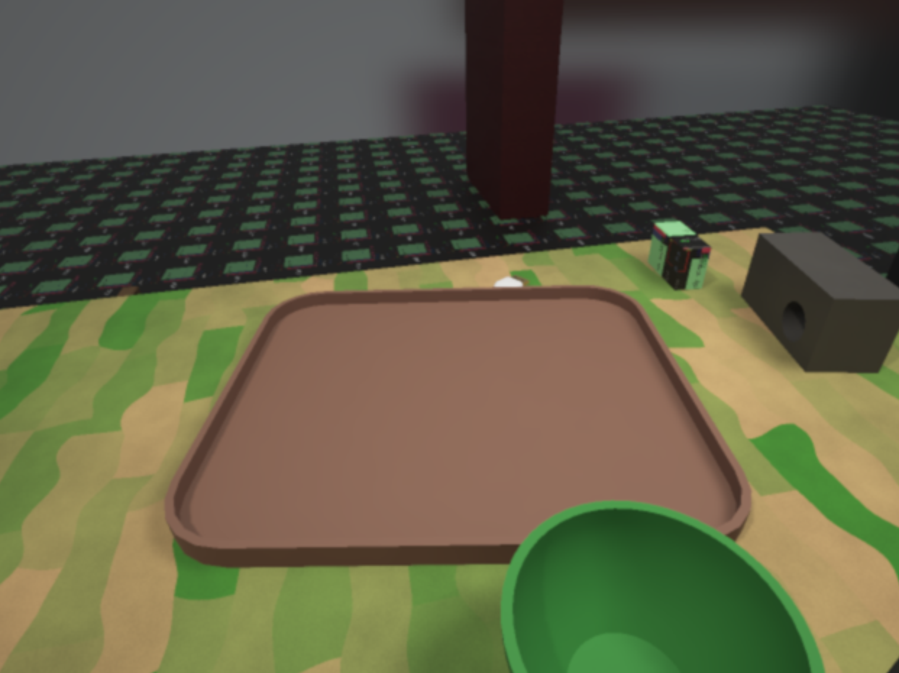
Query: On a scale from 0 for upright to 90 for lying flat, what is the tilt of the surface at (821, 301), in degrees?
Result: about 1°
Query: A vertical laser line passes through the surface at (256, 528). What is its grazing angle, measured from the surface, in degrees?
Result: about 90°
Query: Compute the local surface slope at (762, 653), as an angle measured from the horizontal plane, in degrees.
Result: about 70°
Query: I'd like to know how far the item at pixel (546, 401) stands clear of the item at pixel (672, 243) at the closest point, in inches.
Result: about 2.0 inches
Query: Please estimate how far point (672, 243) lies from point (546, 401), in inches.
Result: about 7.3 inches
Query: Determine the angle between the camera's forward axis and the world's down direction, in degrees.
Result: about 57°
